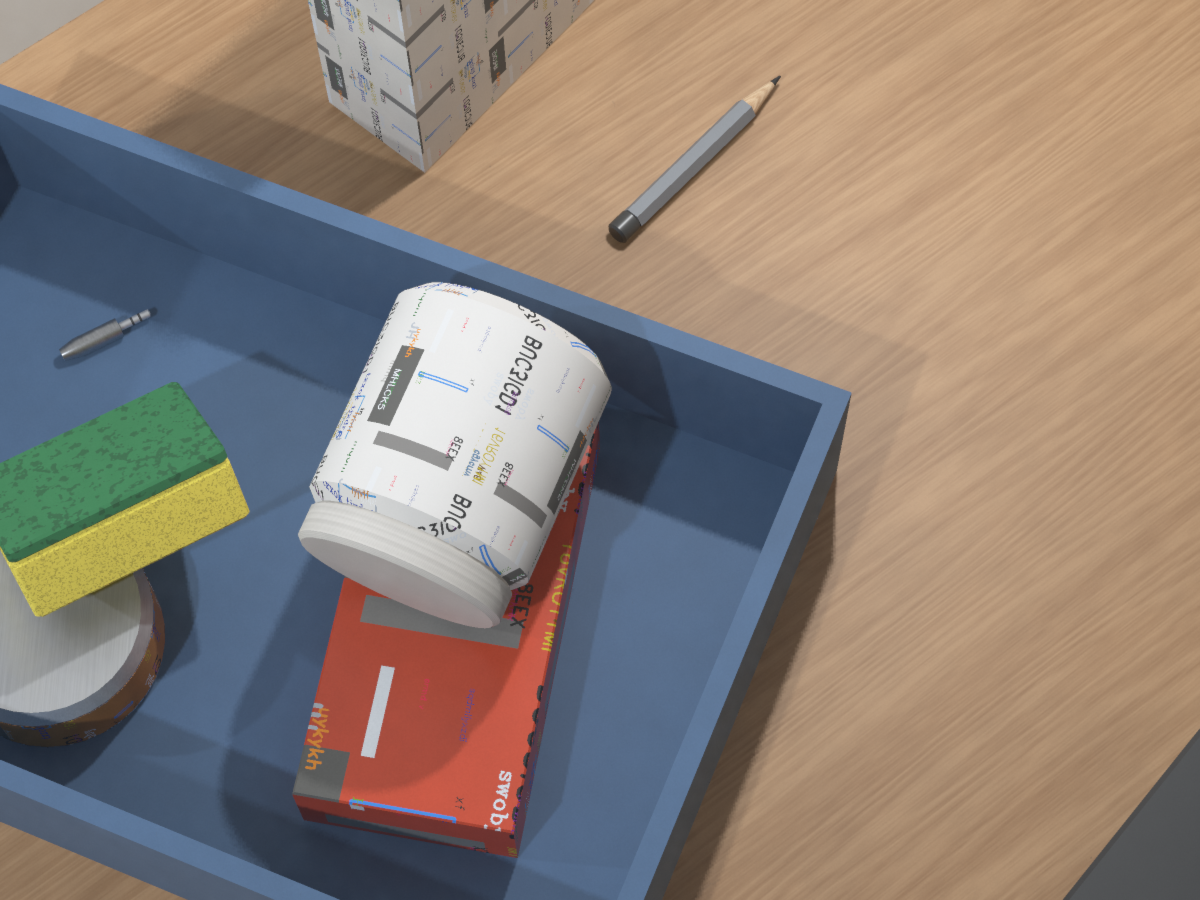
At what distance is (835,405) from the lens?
0.950 meters

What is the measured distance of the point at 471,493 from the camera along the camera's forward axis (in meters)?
0.883

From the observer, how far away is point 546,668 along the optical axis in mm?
946

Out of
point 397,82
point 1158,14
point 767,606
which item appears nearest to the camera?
point 767,606

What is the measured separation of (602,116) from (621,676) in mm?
257

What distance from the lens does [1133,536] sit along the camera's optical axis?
3.304ft

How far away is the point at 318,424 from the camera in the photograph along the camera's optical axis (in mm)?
1028

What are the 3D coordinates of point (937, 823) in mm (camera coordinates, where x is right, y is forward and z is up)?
(130, 961, -143)

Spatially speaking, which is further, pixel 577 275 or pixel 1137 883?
pixel 577 275

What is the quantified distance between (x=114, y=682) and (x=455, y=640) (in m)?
0.130

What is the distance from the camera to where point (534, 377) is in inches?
35.28

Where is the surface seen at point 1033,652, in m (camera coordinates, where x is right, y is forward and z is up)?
(0.171, 0.988, -0.080)

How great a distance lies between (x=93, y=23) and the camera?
3.646 feet

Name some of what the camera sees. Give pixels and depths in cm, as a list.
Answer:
- plug [99,336]: 103.6 cm
- sponge [113,498]: 91.8 cm

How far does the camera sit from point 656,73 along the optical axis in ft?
3.601

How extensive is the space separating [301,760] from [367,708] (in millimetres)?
31

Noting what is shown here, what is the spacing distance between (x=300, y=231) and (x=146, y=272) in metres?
0.092

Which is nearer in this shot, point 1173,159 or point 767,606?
point 767,606
